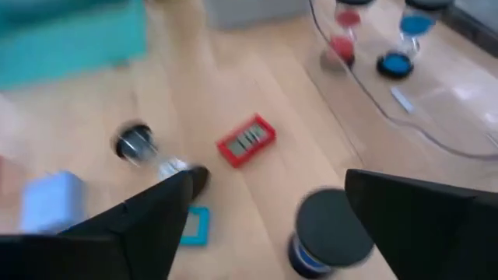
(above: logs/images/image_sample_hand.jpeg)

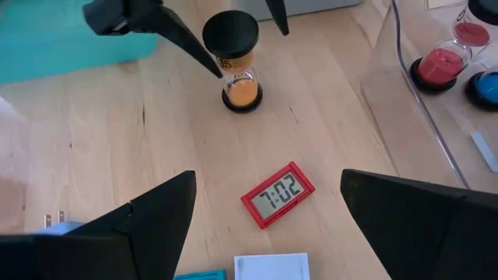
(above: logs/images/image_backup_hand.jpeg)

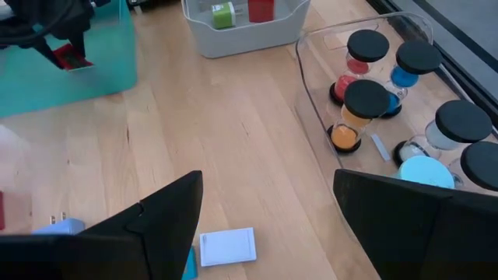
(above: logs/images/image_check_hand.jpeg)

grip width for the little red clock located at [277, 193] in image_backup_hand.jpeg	3.5 centimeters
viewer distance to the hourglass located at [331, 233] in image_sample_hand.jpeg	14.5 centimeters
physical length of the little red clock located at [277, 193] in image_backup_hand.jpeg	6.2 centimeters
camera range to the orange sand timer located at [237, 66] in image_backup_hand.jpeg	21.5 centimeters
